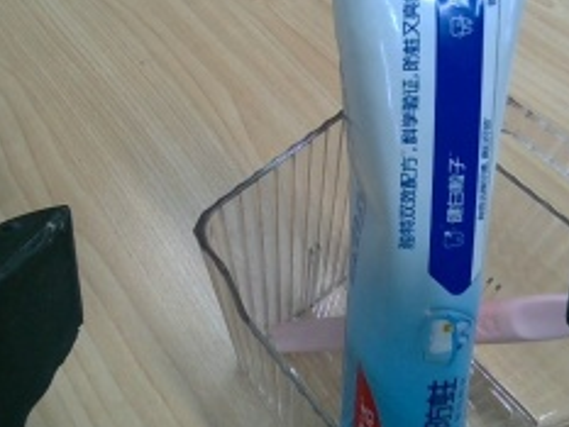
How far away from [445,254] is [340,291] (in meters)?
0.118

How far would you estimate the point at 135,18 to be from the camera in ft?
1.112

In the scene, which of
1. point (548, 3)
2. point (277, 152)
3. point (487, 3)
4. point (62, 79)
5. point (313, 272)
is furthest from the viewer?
point (548, 3)

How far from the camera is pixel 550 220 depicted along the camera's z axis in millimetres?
154

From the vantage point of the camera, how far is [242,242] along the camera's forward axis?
153 millimetres

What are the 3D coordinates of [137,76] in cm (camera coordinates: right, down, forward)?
(-8.6, -8.1, 30.9)

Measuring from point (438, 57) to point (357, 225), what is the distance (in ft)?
0.151

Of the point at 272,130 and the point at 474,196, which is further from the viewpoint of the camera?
the point at 272,130

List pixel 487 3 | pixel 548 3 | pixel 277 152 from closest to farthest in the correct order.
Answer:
1. pixel 487 3
2. pixel 277 152
3. pixel 548 3

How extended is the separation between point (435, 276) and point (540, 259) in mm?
58

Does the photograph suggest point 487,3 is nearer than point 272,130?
Yes

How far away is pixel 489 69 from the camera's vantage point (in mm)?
117

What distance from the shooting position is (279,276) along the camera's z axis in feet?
0.620

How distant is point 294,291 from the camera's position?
8.21 inches

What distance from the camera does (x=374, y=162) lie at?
126 mm

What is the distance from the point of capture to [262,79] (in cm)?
31.0

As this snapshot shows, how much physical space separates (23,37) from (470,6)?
0.994 ft

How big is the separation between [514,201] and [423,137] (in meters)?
0.059

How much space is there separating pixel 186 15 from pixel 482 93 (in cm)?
26.9

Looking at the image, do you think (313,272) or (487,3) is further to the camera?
(313,272)

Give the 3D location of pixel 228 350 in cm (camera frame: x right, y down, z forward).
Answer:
(-2.4, 5.7, 22.4)

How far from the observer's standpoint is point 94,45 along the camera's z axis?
32.3 cm

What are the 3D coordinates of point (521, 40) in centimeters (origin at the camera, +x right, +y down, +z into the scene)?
(15.1, -11.1, 33.5)
